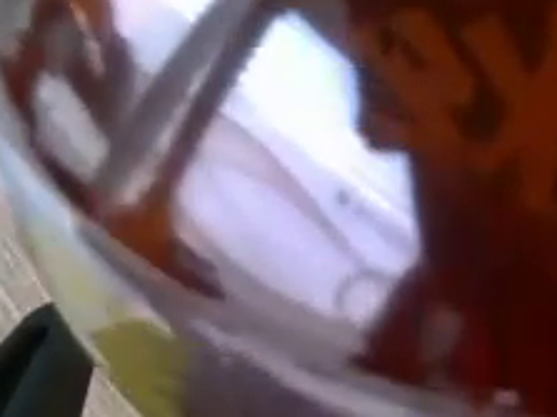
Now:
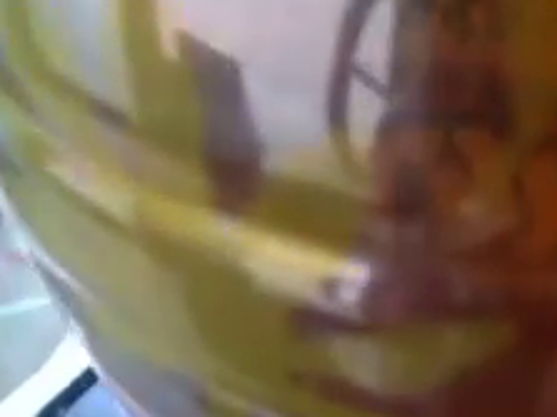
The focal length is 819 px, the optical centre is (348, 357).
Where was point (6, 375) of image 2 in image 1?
out of view
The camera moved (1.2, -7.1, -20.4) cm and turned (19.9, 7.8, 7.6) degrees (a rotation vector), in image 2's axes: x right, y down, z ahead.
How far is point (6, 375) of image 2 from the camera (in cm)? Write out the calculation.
Match in image 1: out of view, so can't triangulate
Estimated depth ≈ 50.4 cm
